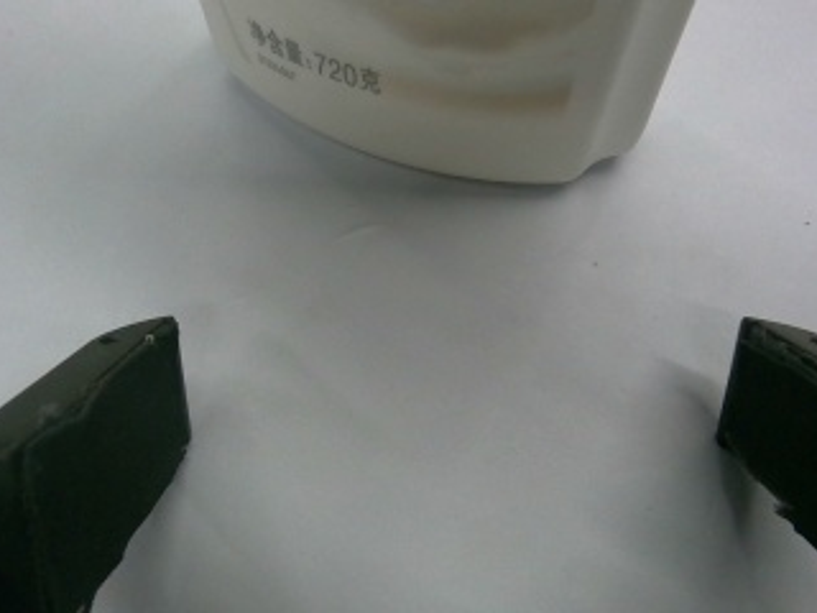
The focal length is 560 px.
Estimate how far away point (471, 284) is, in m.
0.11
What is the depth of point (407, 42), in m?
0.09
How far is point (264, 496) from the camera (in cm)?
9.3
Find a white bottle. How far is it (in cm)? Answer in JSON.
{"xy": [499, 90], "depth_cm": 9.4}
